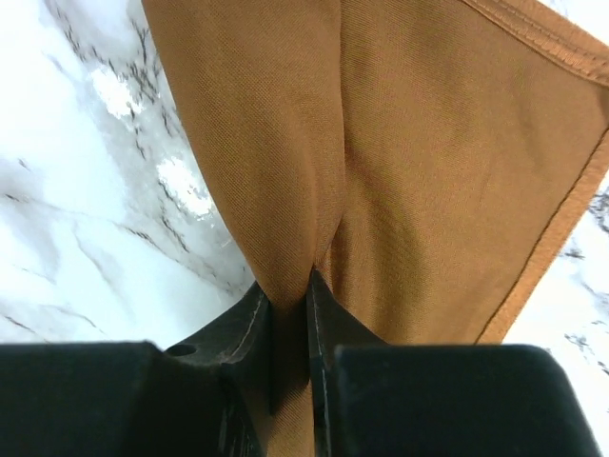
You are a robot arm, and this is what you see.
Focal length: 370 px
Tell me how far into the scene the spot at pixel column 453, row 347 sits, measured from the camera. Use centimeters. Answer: 3.4 cm
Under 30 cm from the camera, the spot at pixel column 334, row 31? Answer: yep
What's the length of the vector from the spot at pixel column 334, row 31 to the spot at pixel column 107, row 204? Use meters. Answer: 0.109 m
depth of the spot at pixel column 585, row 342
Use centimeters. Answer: 16.4 cm
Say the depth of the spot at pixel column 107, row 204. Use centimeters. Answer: 14.8 cm
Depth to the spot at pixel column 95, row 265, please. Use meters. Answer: 0.153 m
